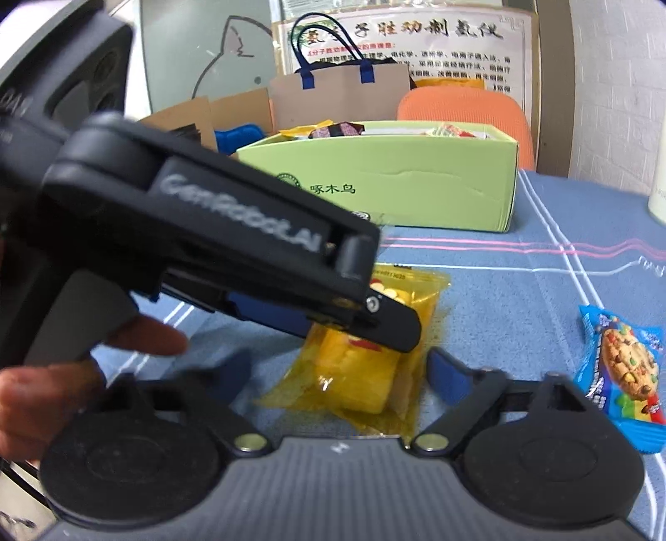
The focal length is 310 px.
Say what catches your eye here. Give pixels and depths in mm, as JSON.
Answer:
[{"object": "paper bag", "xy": [337, 96], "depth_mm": 797}, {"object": "box", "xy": [416, 187], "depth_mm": 271}, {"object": "orange chair", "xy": [466, 112], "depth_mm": 648}]

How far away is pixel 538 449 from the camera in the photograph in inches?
1.83

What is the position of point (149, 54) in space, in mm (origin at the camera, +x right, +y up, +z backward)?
(-1017, 1179, -1080)

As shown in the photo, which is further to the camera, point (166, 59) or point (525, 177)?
point (166, 59)

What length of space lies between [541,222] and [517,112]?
1.740ft

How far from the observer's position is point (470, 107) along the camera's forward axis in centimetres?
64.3

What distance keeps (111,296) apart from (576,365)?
0.728 ft

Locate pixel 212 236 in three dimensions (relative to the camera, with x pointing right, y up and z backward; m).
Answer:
(-0.025, 0.008, -0.056)

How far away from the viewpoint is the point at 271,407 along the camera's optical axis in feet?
0.471

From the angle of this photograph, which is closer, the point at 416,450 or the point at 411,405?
the point at 416,450

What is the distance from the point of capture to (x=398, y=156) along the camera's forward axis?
0.852ft

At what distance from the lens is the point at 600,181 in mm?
641

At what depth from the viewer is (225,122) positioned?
2.873 ft

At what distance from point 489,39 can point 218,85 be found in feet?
3.717

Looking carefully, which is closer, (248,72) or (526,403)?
(526,403)

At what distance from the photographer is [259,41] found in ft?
3.194

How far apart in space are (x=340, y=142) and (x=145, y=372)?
246 millimetres

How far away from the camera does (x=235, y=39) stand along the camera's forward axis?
0.985m
